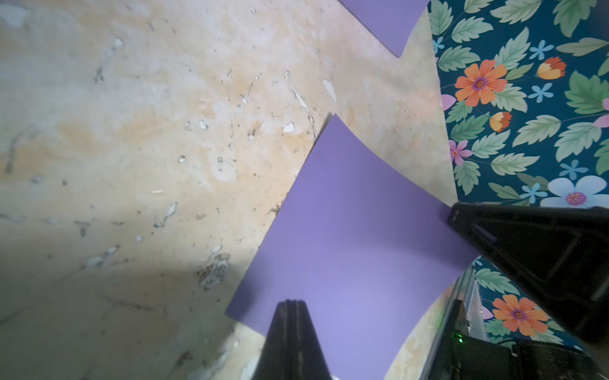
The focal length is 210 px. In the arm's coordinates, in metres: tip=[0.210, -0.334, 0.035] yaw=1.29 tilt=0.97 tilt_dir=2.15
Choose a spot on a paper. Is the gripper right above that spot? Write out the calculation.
Paper: pixel (349, 237)
Spot straight below the gripper: (264, 300)
Offset right in the image ≈ 0.061 m
Offset up in the image ≈ 0.031 m
Image right, in the arm's axes = (cos(yaw), sin(yaw)) = (cos(1.29), sin(1.29)) = (0.277, 0.961)
Image up, in the arm's axes = (-sin(yaw), cos(yaw)) = (-0.961, 0.277)
Move = offset right * image right + offset up * image up = 0.061 * (0.277, 0.961) + 0.031 * (-0.961, 0.277) = (-0.013, 0.067) m
Target = tip + move = (0.210, -0.334) + (-0.013, 0.067) = (0.197, -0.267) m
Length of the move = sqrt((-0.013)^2 + 0.067^2) = 0.068 m
Lined up (within 0.02 m)? 0.068 >= 0.02, so no
